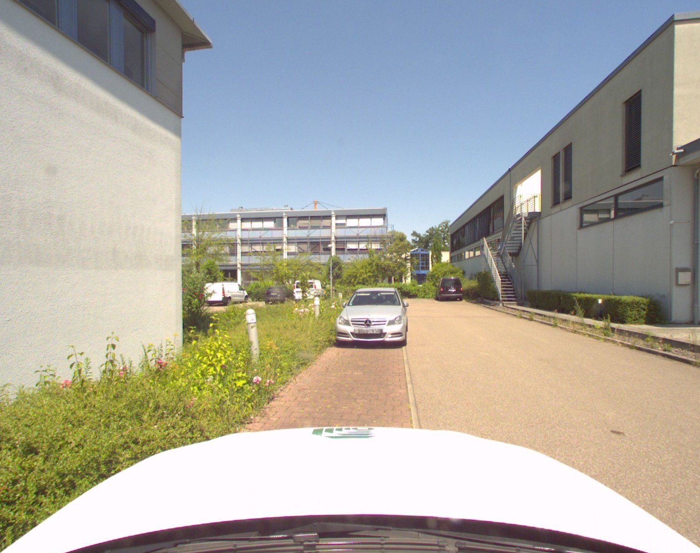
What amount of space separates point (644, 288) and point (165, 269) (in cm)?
1516

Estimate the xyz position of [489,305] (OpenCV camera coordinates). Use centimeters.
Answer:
(850, 174, 2363)

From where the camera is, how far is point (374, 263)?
34.5 meters

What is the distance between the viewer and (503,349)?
894cm

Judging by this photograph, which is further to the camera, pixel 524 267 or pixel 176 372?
pixel 524 267

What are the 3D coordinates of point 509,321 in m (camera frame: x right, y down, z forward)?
(6.38, 1.78, 15.46)

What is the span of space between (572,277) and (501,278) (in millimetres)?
8741

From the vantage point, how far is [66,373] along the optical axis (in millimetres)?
7068

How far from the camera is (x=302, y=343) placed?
7.63 meters

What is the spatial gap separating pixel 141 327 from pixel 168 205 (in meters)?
3.32

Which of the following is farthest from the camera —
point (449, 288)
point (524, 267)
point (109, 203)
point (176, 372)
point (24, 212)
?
point (449, 288)

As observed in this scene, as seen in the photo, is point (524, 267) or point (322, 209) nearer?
point (524, 267)

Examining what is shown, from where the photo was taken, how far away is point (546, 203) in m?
21.4

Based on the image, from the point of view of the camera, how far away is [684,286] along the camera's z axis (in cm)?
1178

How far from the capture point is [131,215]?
8862mm

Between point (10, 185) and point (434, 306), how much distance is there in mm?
21974

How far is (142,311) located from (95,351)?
1.58 meters

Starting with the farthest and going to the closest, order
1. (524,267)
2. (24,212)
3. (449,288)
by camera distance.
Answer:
(449,288), (524,267), (24,212)

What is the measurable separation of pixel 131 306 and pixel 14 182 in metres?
3.47

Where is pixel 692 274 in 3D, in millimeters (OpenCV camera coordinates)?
(10237, -47, 11746)

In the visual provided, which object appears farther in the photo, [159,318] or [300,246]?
[300,246]

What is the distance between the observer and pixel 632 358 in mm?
7943

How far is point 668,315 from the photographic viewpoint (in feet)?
39.3
